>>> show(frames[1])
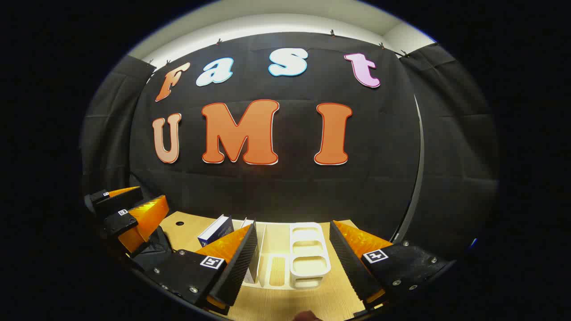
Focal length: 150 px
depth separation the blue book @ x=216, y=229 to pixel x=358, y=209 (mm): 386
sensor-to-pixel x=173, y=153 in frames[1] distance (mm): 620
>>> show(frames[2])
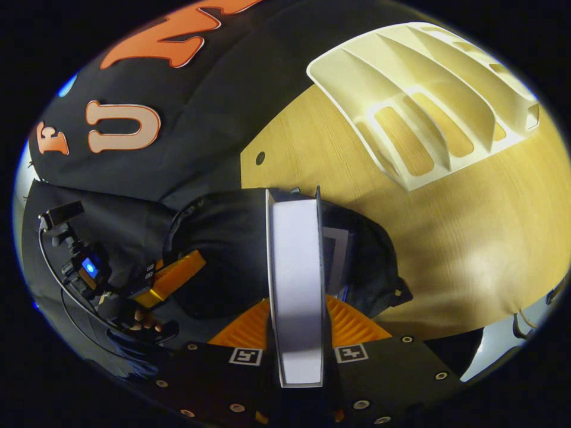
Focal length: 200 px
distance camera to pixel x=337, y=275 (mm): 308
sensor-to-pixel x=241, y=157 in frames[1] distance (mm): 617
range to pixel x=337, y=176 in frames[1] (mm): 642
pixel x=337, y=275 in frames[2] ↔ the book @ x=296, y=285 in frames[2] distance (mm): 229
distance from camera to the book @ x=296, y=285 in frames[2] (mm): 108
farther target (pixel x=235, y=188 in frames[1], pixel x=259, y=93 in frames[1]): pixel x=235, y=188 in frames[1]
